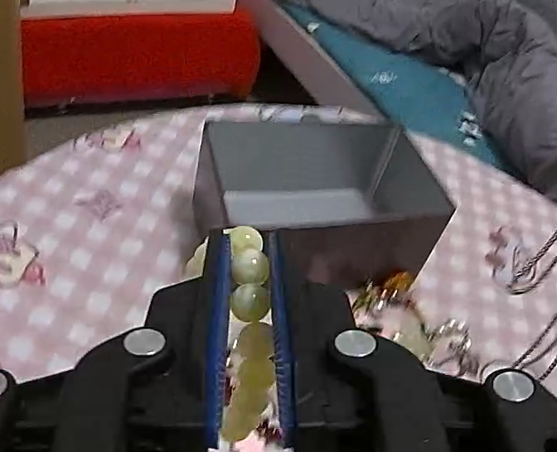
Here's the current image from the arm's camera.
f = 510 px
The spot at column 259, row 439 from the spot at column 17, row 106, distance (mm)? Reply in plain English.
Around 1014 mm, point to point.

So which is further, the spot at column 7, row 155 or the spot at column 123, row 416? Reply in plain English.
The spot at column 7, row 155, it's more distant.

Is the pink checked cloth seen at column 47, row 268 nearer than 700 mm to the camera or not? Return a boolean.
true

